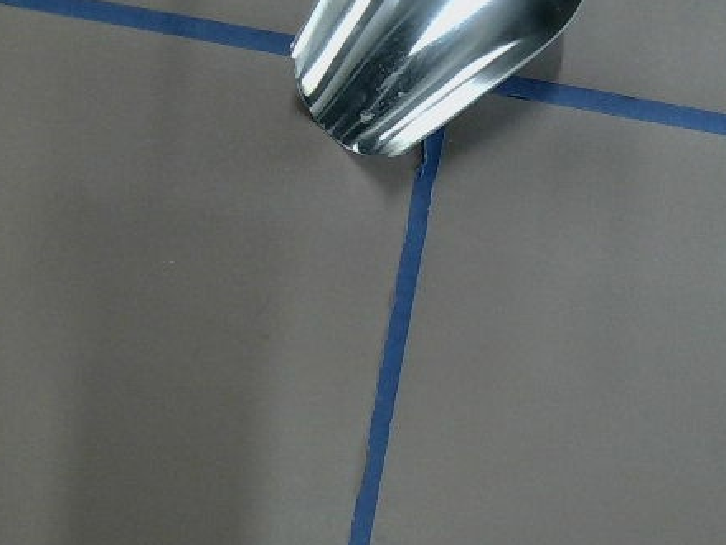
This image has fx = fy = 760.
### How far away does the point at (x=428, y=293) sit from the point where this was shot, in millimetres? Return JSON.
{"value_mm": 364}

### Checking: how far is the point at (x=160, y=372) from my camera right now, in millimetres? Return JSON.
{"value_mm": 366}

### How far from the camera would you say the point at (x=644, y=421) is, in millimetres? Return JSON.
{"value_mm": 363}

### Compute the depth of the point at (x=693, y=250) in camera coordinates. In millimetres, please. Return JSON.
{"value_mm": 361}

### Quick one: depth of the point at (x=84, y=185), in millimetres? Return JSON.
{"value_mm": 365}

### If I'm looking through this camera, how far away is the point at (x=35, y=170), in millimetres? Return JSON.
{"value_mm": 365}

